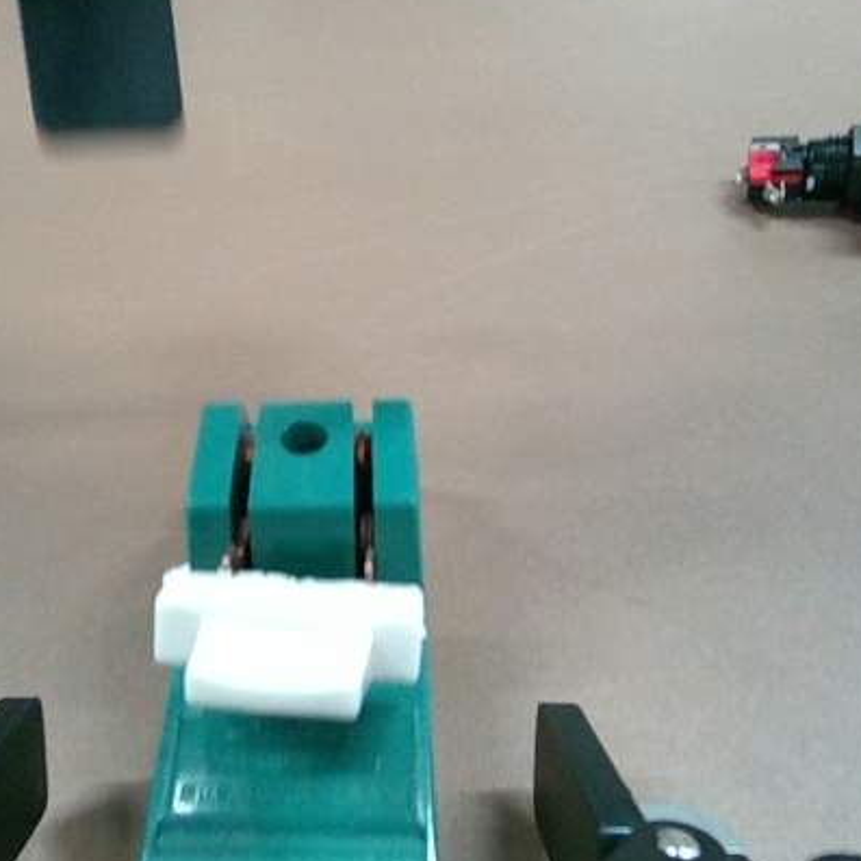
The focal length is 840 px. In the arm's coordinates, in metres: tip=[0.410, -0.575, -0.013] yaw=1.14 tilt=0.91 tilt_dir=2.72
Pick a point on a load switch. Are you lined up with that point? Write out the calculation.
Load switch: pixel (296, 838)
Going straight down, the gripper lands at: (290, 750)
Gap right in the image ≈ 0.004 m
Gap up in the image ≈ -0.029 m
Image right, in the arm's axes = (cos(yaw), sin(yaw)) = (cos(1.14), sin(1.14)) = (0.418, 0.909)
Image up, in the arm's axes = (-sin(yaw), cos(yaw)) = (-0.909, 0.418)
Move = gap right × image right + gap up × image up = 0.004 × (0.418, 0.909) + (-0.029) × (-0.909, 0.418) = (0.028, -0.008) m
Target = tip + move = (0.410, -0.575) + (0.028, -0.008) = (0.438, -0.583) m
Length of the move = √(0.028² + (-0.008)²) = 0.029 m
Lined up (within 0.02 m)? 0.029 ≥ 0.02, so no
